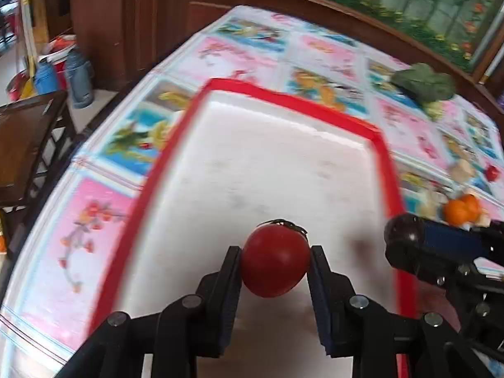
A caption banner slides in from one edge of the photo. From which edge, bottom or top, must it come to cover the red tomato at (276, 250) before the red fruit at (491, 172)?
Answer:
bottom
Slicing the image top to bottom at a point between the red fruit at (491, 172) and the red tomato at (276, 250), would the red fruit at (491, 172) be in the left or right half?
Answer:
right
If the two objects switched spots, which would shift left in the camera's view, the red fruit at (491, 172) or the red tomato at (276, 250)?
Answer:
the red fruit
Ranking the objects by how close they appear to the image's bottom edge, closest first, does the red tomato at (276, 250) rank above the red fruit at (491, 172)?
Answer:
yes
